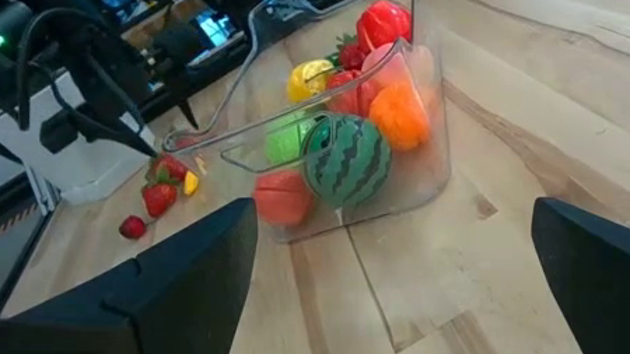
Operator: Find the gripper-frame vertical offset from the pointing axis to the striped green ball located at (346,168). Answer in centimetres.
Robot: You'd move 6.1 cm down.
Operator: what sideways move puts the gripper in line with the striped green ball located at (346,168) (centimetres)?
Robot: My estimate is 2.3 cm left.
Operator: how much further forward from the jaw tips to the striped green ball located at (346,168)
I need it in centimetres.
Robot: Approx. 16.8 cm.
